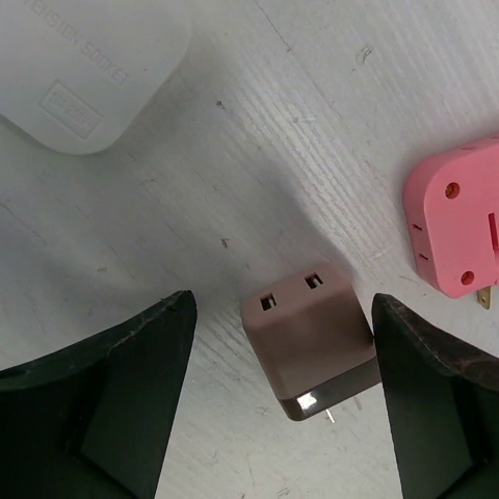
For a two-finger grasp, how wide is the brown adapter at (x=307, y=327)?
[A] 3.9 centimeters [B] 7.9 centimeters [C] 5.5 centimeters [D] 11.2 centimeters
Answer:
[A] 3.9 centimeters
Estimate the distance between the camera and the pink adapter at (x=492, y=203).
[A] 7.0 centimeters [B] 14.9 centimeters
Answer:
[B] 14.9 centimeters
